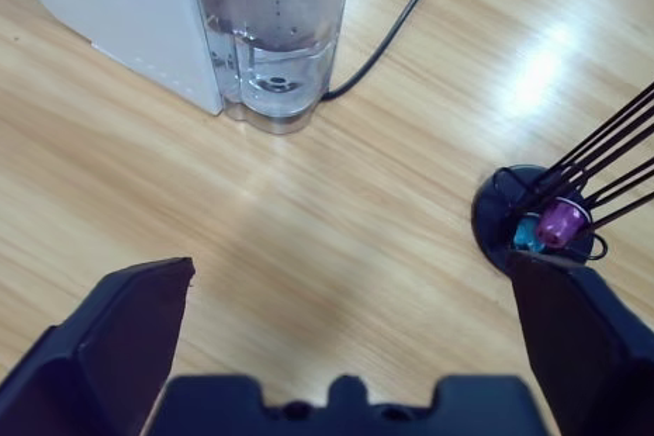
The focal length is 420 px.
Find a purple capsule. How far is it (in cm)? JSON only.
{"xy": [563, 220], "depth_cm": 28.8}
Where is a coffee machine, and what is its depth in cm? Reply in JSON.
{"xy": [225, 13], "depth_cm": 24.6}
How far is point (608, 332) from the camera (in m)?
0.07
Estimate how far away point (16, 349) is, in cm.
29.2
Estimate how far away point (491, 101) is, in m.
0.40
